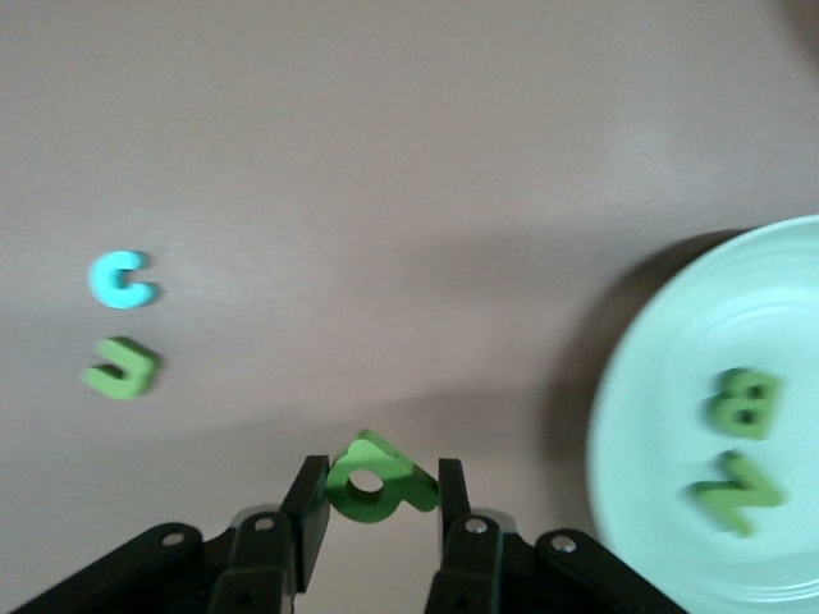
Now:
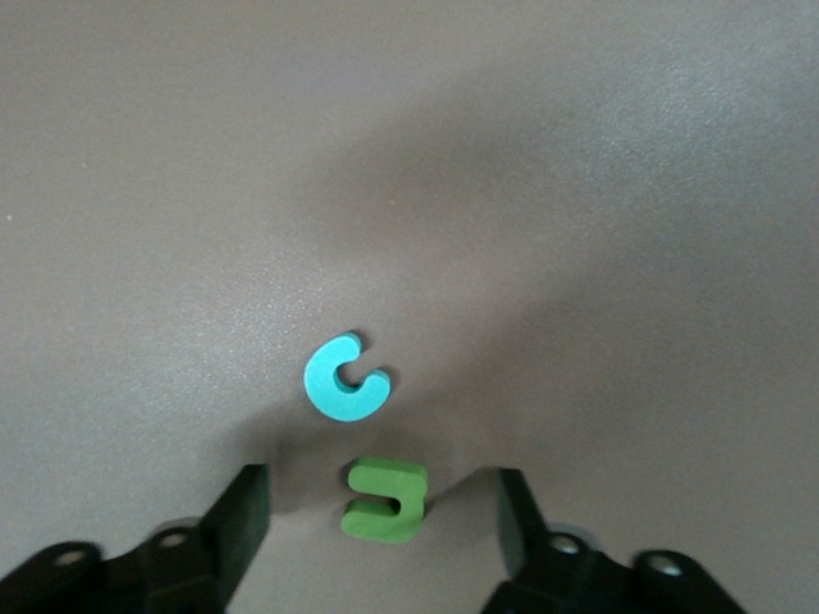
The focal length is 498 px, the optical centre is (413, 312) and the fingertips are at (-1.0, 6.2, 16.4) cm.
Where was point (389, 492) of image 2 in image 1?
[119, 363]
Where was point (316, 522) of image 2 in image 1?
[62, 366]
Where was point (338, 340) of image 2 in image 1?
[122, 252]
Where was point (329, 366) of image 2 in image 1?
[110, 266]
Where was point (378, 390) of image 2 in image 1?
[140, 294]
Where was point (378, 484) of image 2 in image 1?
[114, 354]
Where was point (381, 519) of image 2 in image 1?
[107, 378]
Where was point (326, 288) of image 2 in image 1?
[135, 220]
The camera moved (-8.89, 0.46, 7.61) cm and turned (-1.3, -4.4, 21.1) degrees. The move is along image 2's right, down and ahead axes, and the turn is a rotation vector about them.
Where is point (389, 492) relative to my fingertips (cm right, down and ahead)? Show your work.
Match in image 1: (119, 363)
Lens distortion: small
Corrected for the turn = (119, 363) rotated by (1.3, 4.4, -21.1) degrees = (203, 441)
Parallax in x = 203 − 389 = -186 px
Pixels from centre = 203 − 413 = -210 px
Depth = (focal length × move right − pixels from centre × move ahead) / parallax = (498 × (-8.89) − (-210) × 7.61) / (-186) = (-4427.22 − (-1598.1)) / (-186) = -2829.12 / (-186) = 15.2 cm
Right of the camera = (x − centre x) × depth / focal length = (389 − 413) × 15.2 / 498 = -0.7 cm
Down from the camera = (y − centre y) × depth / focal length = (492 − 312) × 15.2 / 498 = 5.5 cm
From the fingertips = (right, down, depth) − fingertips = (-0.7, 5.5, 15.2) − (-1.0, 6.2, 16.4) = (0.3, -0.7, -1.2) cm
If I closed now, would that point be between the fingertips? yes
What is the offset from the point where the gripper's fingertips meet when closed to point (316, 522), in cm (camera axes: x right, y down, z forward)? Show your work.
Match in image 1: (62, 366)
Lens distortion: small
Corrected for the turn = (62, 366) rotated by (1.3, 4.4, -21.1) degrees = (155, 462)
Parallax in x = 155 − 316 = -161 px
Pixels from centre = 155 − 413 = -258 px
Depth = (focal length × move right − pixels from centre × move ahead) / parallax = (498 × (-8.89) − (-258) × 7.61) / (-161) = (-4427.22 − (-1963.38)) / (-161) = -2463.84 / (-161) = 15.3 cm
Right of the camera = (x − centre x) × depth / focal length = (316 − 413) × 15.3 / 498 = -3.0 cm
Down from the camera = (y − centre y) × depth / focal length = (522 − 312) × 15.3 / 498 = 6.5 cm
From the fingertips = (right, down, depth) − fingertips = (-3.0, 6.5, 15.3) − (-1.0, 6.2, 16.4) = (-2.0, 0.3, -1.1) cm
If I closed now, would that point be between the fingertips? yes
